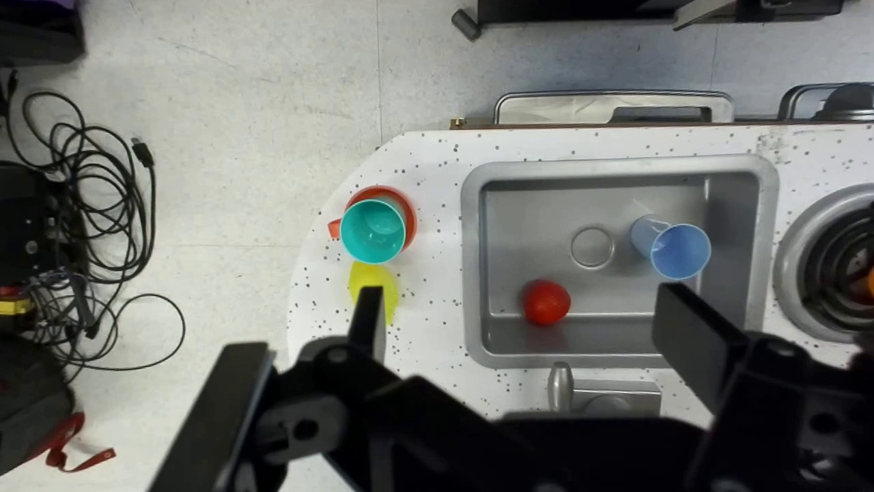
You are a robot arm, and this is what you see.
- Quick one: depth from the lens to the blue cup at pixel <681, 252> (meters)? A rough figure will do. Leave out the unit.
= 0.41
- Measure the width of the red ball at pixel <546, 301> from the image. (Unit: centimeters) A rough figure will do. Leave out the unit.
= 5
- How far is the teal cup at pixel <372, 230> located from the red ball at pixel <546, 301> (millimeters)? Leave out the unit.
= 175
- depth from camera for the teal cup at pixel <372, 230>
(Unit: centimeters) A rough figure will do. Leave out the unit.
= 42
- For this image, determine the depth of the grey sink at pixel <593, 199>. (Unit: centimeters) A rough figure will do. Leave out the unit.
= 47
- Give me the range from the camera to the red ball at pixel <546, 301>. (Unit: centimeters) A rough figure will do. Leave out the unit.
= 47
